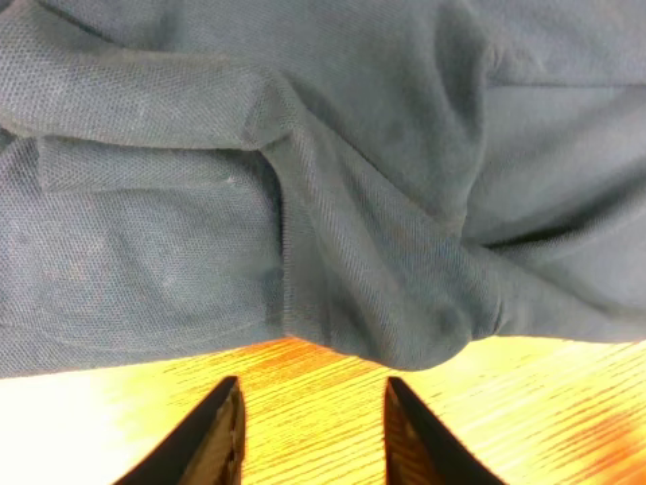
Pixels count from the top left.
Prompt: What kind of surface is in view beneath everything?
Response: A light wood-grain surface

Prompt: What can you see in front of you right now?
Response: I see a rumpled gray fabric item lying on a wood-grain surface, with the two dark tips of my gripper at the bottom of the view.

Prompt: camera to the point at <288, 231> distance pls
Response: 6.7in

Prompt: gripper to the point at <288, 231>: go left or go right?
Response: left

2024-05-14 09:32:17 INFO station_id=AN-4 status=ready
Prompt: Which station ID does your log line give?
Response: The station ID in the log line is AN-4.

